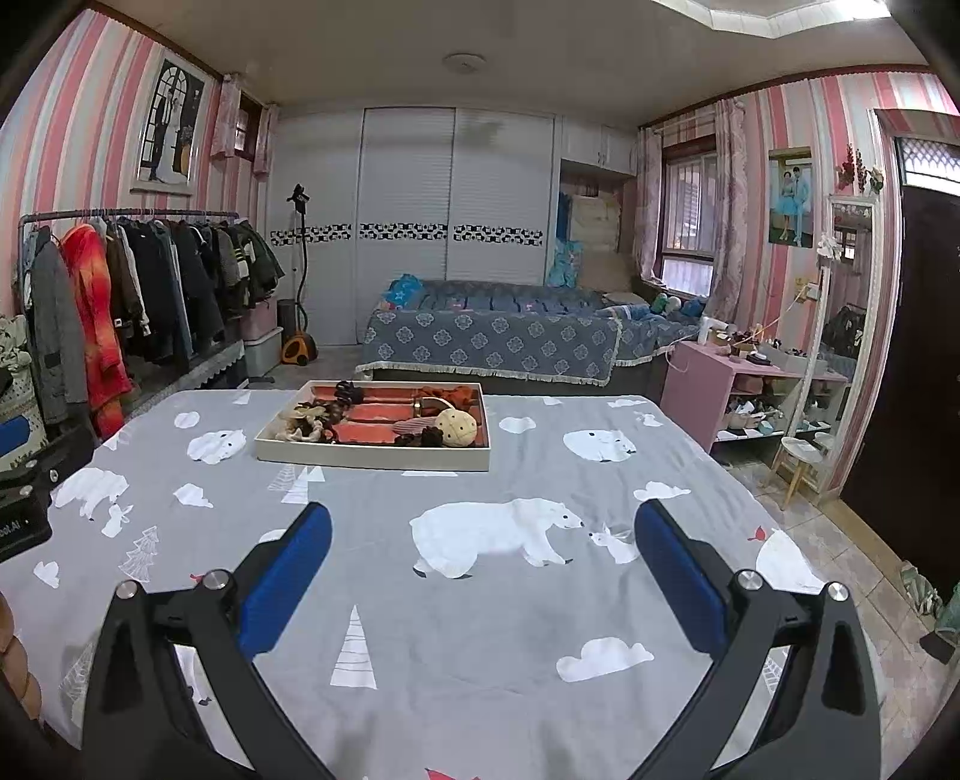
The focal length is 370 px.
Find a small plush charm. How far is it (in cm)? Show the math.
Location: (458, 426)
Endpoints: (437, 428), (476, 428)
Span in pixels = 476 − 437 = 39 px
Real span ≈ 5.4 cm
Distance = focal length × real span ÷ span in pixels = 370 × 5.4 ÷ 39 = 51.2 cm
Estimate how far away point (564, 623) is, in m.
0.255
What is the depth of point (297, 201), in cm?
258.2
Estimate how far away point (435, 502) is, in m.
0.411
